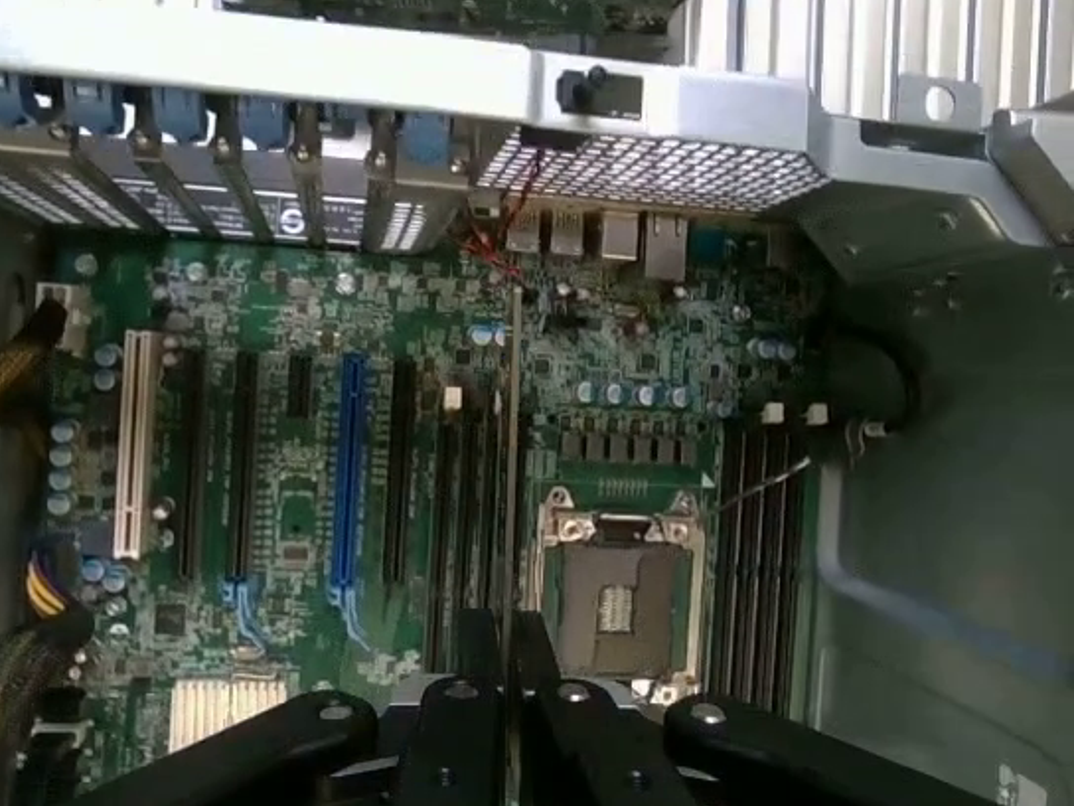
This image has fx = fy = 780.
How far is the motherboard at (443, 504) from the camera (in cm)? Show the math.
Physical span ≈ 27.7 cm
Endpoints: (42, 511), (719, 500)
Apparent span = √((719 - 42)² + (511 - 500)²) = 677 px
Depth = focal length × physical span / apparent span = 780 × 27.7 / 677 = 31.9 cm
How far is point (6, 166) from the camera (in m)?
0.208
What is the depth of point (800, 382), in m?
0.340
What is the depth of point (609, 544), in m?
0.327
